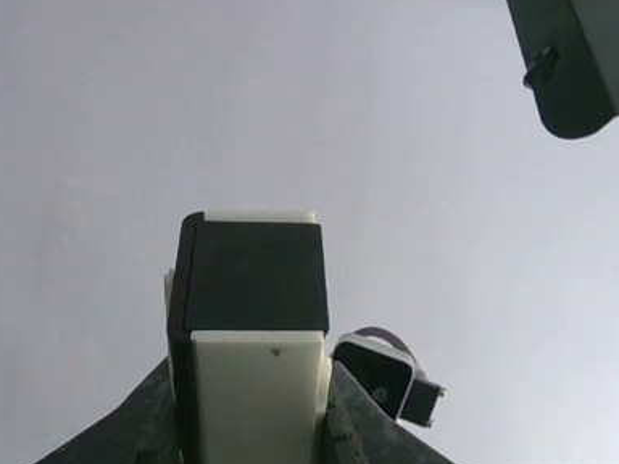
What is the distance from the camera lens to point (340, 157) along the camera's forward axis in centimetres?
91.9

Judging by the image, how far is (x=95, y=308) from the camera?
820 mm

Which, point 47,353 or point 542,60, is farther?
point 47,353

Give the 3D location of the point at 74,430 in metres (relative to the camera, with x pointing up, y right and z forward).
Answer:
(-0.238, -0.281, 0.801)

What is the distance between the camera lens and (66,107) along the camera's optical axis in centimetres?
83.8

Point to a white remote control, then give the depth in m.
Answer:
(263, 456), 0.113 m

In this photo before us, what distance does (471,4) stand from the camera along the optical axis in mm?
991

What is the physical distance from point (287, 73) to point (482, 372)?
1.542 ft

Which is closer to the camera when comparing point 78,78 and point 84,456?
point 84,456

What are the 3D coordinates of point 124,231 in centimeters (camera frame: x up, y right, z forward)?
(0.0, -22.6, 83.9)

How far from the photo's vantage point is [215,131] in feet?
2.894

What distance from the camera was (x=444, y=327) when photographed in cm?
92.7

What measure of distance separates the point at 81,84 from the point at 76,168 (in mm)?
104

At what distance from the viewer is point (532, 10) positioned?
38.5 cm

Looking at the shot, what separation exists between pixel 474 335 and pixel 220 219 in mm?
867

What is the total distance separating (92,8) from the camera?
86.2cm

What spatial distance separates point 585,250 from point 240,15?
566mm

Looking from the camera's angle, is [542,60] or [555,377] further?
[555,377]
